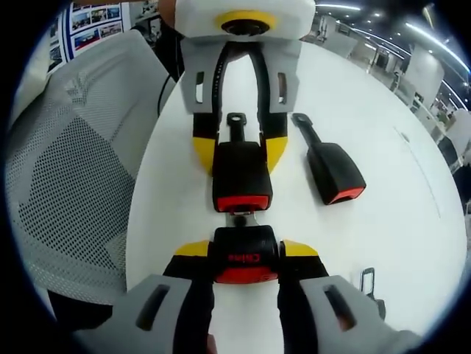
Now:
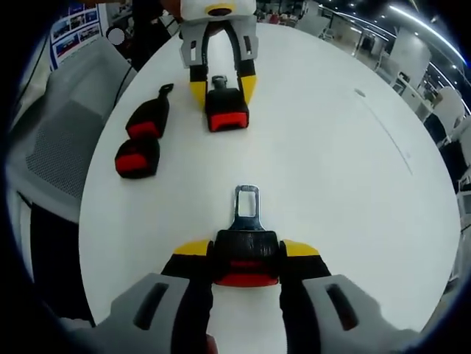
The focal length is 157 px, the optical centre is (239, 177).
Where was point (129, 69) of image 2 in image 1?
[168, 76]
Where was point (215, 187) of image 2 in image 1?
[336, 269]
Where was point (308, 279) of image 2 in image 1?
on the gripper
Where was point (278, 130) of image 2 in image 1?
[369, 196]
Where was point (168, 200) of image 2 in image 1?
hidden
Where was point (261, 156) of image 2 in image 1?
[364, 230]
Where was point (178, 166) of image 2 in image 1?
hidden
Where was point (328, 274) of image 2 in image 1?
on the gripper
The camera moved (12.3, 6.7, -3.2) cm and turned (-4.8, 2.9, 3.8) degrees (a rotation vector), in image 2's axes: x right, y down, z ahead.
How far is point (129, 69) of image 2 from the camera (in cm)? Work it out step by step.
Match in image 1: (168, 76)
Lens distortion: too large to triangulate
Depth: about 28.3 cm
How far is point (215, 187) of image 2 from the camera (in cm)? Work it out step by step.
Match in image 1: (336, 269)
Lens distortion: too large to triangulate
Depth: about 16.0 cm
